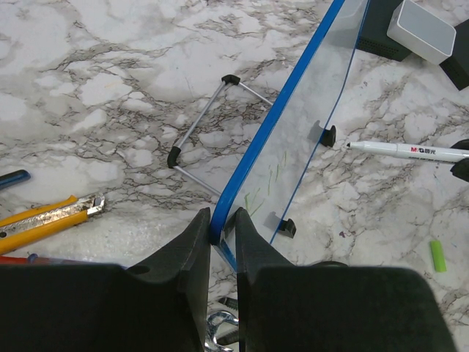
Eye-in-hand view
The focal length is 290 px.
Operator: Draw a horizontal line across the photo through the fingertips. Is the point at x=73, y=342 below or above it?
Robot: The point at x=73, y=342 appears below the fingertips in the photo.
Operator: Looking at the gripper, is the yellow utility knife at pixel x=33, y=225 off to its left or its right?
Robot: Looks like left.
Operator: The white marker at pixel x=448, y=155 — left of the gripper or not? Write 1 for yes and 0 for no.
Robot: 0
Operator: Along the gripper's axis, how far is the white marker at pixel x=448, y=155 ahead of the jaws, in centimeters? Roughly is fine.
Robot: 5 centimeters in the pointing direction.
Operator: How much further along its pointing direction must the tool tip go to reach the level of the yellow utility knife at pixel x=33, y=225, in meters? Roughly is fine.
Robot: About 0.06 meters.
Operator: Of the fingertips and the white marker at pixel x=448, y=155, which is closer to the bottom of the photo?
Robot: The fingertips are closer to the bottom edge than the white marker at pixel x=448, y=155.
